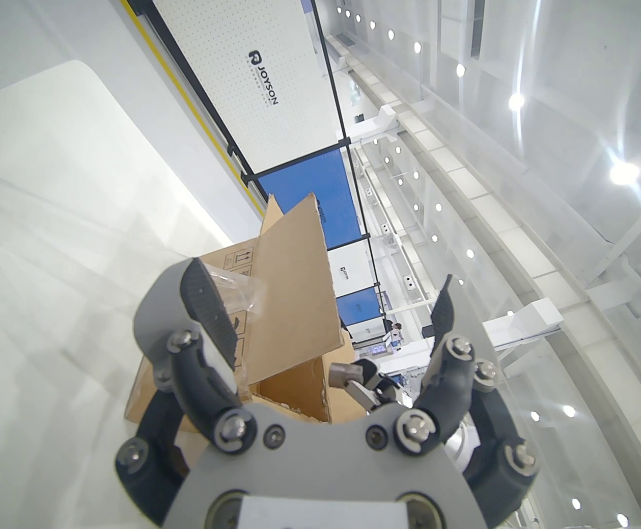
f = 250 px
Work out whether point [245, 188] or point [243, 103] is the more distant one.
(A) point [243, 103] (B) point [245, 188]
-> B
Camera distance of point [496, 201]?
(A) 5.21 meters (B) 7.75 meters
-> A
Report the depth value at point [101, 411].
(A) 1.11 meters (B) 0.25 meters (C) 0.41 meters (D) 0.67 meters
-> B
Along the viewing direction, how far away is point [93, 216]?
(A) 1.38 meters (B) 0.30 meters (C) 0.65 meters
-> B
